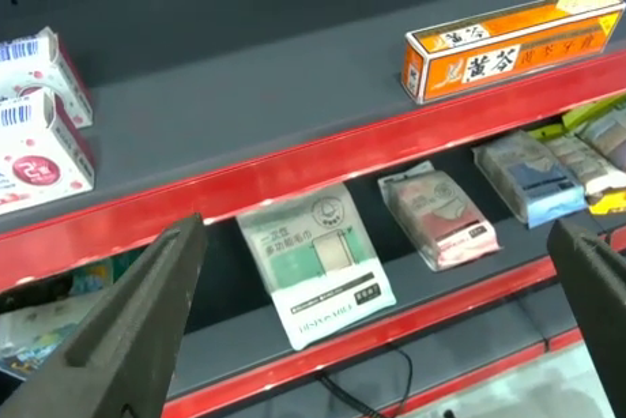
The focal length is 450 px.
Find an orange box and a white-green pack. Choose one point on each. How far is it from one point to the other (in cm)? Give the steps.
Orange box: pixel (470, 53), depth ~ 34.5 cm
White-green pack: pixel (317, 264), depth ~ 66.2 cm
Difference across the image ~ 22.0 cm
Depth difference = 66.2 - 34.5 = 31.7 cm
Total distance = sqrt(difference across the image**2 + depth difference**2) = sqrt(22.0**2 + 31.7**2) = 38.6 cm
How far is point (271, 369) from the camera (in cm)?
65.9
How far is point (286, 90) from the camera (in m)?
0.38
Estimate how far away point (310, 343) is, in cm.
66.0
